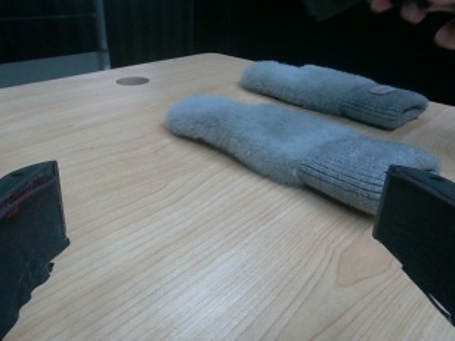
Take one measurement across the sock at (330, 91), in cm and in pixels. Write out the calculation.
Actual size ≈ 21.1 cm
Endpoints: (245, 69), (418, 114)
Size in the image = √((418 − 245)² + (114 − 69)²) = 179 px
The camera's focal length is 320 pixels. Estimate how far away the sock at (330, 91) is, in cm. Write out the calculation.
Depth = focal length × actual size / size in the image = 320 × 21.1 / 179 = 37.7 cm
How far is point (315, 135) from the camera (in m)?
0.265
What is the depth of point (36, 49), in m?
1.229
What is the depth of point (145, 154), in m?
0.283
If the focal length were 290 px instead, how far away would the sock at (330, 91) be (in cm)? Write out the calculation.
Depth = focal length × actual size / size in the image = 290 × 21.1 / 179 = 34.2 cm
